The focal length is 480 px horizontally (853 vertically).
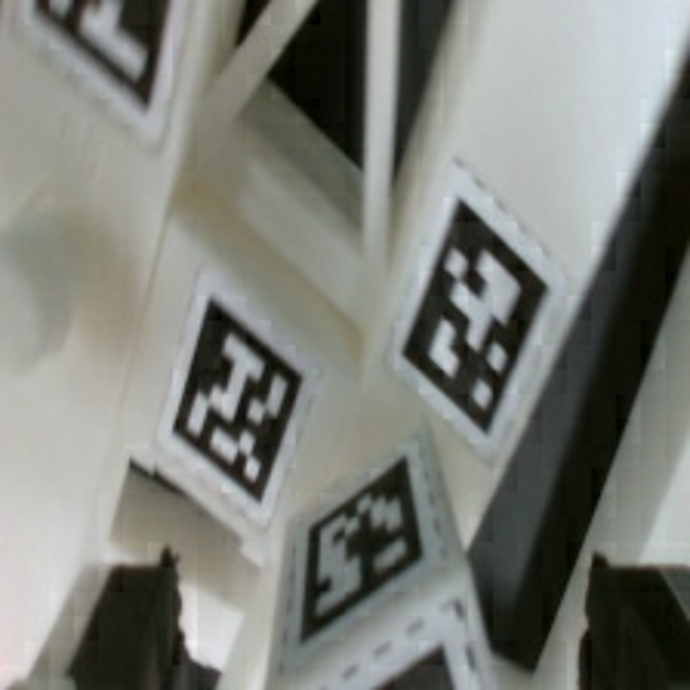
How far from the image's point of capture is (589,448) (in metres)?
0.212

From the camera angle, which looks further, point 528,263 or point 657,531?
point 657,531

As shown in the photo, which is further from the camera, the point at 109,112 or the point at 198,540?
the point at 198,540

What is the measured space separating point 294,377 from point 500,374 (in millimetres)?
41

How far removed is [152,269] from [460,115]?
0.059 metres

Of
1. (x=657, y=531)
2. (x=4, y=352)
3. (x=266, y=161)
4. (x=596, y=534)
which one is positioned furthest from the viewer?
(x=596, y=534)

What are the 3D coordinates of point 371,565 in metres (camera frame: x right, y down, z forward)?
(0.003, 0.020, 0.075)

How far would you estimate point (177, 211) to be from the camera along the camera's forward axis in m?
0.091

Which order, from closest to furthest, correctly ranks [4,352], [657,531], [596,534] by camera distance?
[4,352], [657,531], [596,534]

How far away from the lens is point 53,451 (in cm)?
10.2

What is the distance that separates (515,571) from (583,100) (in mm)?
171

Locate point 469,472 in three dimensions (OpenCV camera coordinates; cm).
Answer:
(2.5, 1.6, 10.1)

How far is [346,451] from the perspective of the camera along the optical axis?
0.101 metres

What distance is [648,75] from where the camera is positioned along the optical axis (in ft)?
0.272

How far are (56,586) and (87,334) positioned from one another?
0.038m

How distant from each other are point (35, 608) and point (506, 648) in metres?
0.203

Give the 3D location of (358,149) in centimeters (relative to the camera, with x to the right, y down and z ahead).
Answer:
(0.3, -4.0, 18.0)

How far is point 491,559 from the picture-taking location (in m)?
0.227

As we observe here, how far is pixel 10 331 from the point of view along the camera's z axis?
0.078 meters

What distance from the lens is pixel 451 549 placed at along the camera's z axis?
68mm

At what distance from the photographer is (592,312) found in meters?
0.197

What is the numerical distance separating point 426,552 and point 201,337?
5.1cm

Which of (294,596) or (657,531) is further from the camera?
(657,531)
